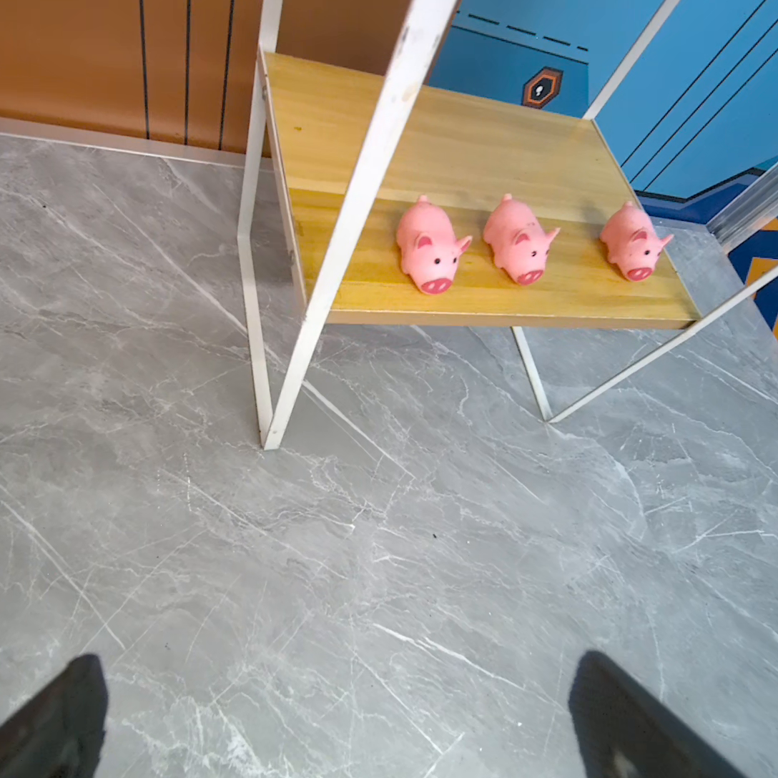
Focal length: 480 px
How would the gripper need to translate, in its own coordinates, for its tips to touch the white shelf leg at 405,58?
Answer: 2.0 centimetres to the right / 10.9 centimetres up / 10.6 centimetres forward
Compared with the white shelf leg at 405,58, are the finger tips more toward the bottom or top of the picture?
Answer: bottom
